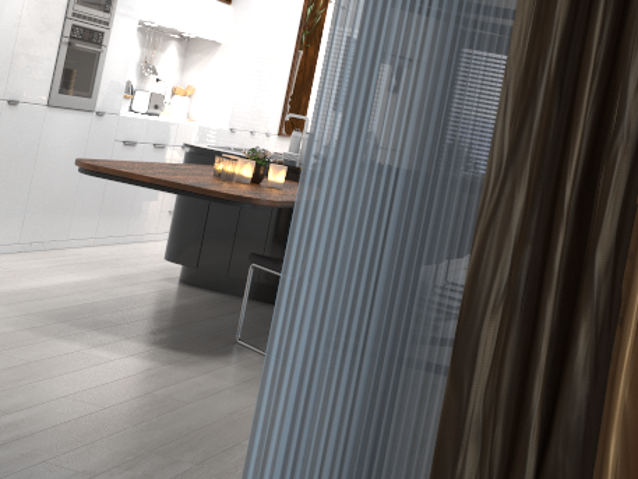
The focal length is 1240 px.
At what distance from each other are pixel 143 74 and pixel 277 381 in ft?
23.6

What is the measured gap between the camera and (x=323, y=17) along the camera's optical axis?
12501 millimetres

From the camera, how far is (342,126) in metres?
3.39

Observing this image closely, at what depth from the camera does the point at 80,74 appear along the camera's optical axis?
839 cm

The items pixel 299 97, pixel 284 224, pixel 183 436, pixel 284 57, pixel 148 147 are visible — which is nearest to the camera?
pixel 183 436

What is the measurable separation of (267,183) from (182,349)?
126 cm

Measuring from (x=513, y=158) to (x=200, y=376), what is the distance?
9.26ft

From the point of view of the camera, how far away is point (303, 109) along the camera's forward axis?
12602 mm

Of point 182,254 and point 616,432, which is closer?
point 616,432

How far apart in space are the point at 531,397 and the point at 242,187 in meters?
3.37

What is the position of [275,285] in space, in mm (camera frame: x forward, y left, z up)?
(7745, 261, -277)

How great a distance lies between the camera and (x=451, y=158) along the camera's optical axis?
10.8ft

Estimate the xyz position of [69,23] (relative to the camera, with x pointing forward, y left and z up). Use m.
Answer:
(8.03, 1.60, 1.39)

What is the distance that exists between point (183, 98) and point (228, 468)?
686cm

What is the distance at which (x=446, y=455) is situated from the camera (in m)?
3.11

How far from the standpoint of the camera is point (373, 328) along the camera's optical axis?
336 centimetres

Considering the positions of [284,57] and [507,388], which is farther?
[284,57]

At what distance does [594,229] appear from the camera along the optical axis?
3086 millimetres

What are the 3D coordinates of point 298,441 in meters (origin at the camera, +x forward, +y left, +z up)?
(3.45, 0.05, -0.54)

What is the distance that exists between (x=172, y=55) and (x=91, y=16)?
2.48 meters

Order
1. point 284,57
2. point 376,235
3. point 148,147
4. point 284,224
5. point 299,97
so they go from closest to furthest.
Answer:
point 376,235, point 284,224, point 148,147, point 284,57, point 299,97

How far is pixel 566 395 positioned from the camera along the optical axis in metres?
3.12

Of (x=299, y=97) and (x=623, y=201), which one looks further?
(x=299, y=97)
